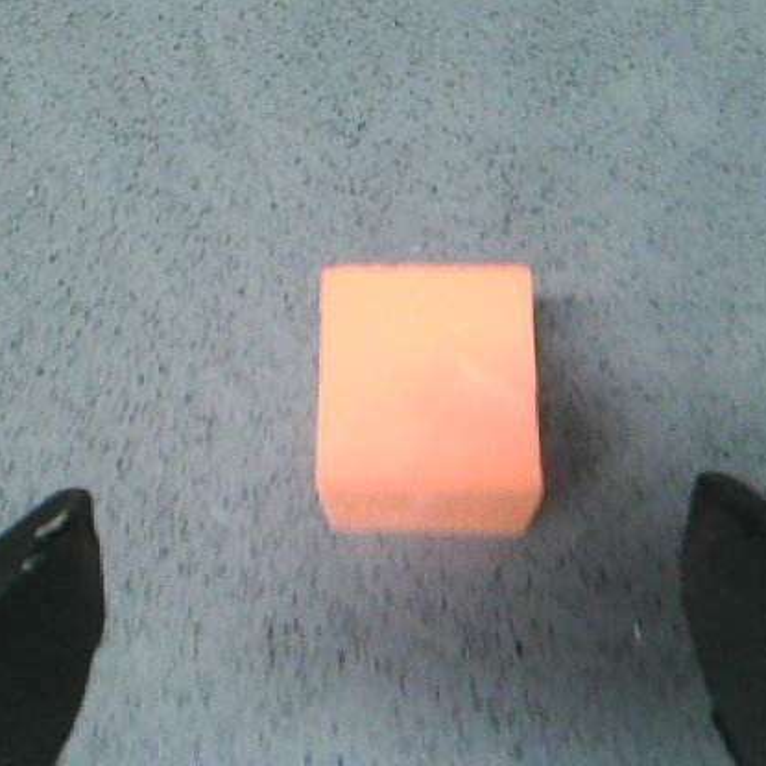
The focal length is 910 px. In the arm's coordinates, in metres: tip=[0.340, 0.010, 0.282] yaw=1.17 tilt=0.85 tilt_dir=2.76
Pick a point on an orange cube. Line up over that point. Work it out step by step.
Orange cube: pixel (427, 395)
Going straight down, the gripper lands at: (427, 685)
Error right in the image ~ 0.002 m
Error up in the image ~ 0.064 m
Image right, in the arm's axes = (cos(yaw), sin(yaw)) = (cos(1.17), sin(1.17)) = (0.390, 0.921)
Image up, in the arm's axes = (-sin(yaw), cos(yaw)) = (-0.921, 0.390)
Move = error right * image right + error up * image up = 0.002 * (0.390, 0.921) + 0.064 * (-0.921, 0.390) = (-0.058, 0.027) m
New position = tip + move = (0.340, 0.010) + (-0.058, 0.027) = (0.282, 0.037) m
Length of the move = sqrt((-0.058)**2 + 0.027**2) = 0.064 m
Lined up before the move (within 0.02 m)? 0.064 >= 0.02, so no
